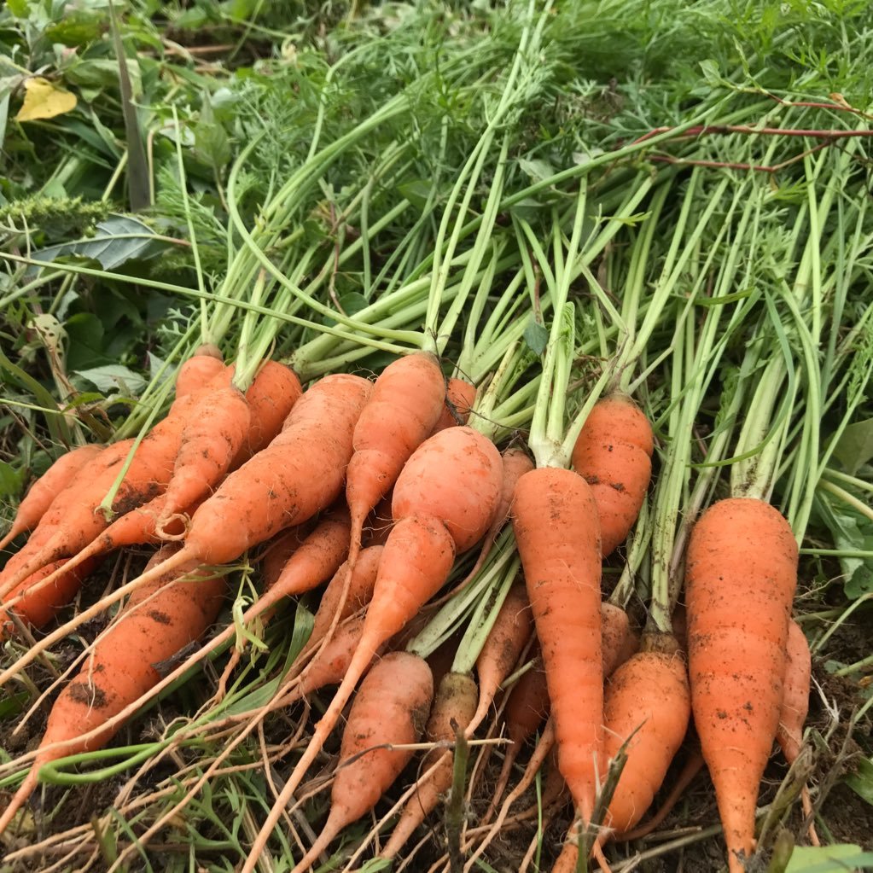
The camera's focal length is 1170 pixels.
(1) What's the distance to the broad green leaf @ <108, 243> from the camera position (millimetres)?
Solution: About 690 mm
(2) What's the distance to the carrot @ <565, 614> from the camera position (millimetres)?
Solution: About 510 mm
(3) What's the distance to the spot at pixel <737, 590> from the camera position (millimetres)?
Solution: About 521 mm
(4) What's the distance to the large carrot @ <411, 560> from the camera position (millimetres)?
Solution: About 517 mm
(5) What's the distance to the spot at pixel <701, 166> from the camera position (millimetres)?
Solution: About 680 mm
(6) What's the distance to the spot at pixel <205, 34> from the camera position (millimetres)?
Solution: About 994 mm
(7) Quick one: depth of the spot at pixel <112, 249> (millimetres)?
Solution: About 690 mm
